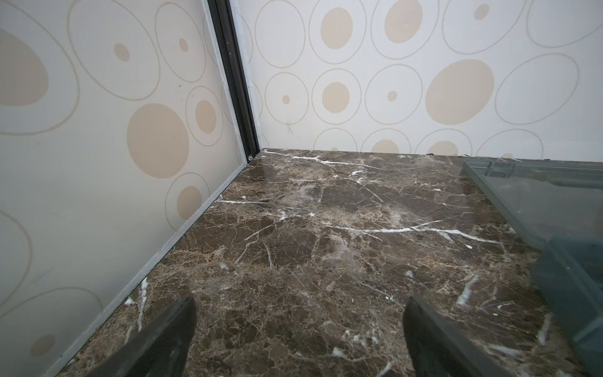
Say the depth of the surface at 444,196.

0.314 m

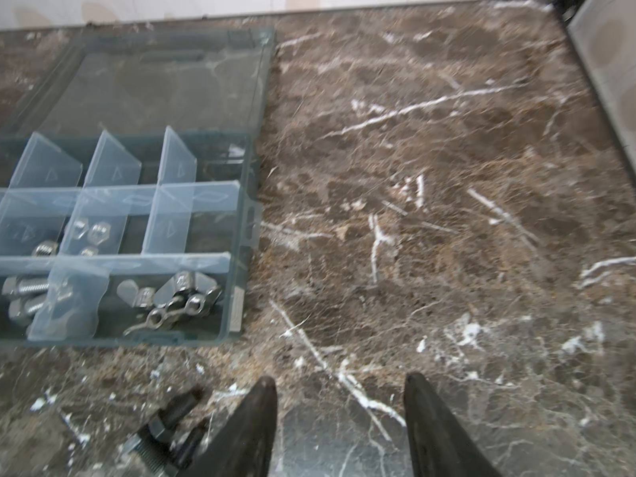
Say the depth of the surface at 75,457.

0.249 m

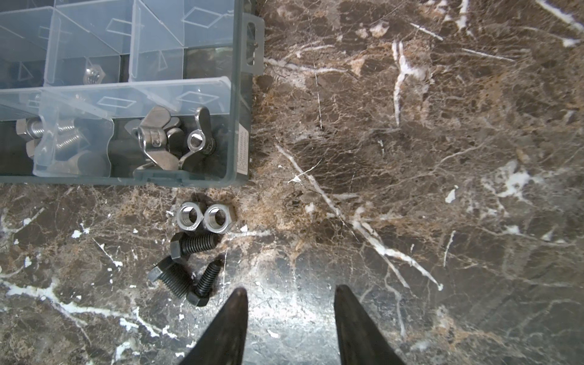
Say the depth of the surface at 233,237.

0.186 m

